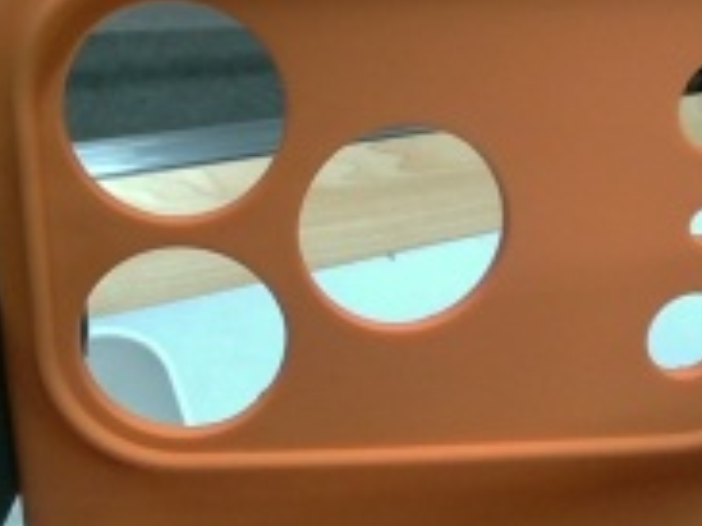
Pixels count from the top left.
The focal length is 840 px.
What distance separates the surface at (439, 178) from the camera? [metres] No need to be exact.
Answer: approx. 0.53 m
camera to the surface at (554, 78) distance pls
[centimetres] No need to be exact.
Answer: approx. 7 cm
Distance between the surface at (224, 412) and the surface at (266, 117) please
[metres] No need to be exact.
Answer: approx. 1.23 m
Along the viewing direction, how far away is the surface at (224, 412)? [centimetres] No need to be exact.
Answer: approx. 36 cm
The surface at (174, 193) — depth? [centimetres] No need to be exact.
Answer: approx. 46 cm
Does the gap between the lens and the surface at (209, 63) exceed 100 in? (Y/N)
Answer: N
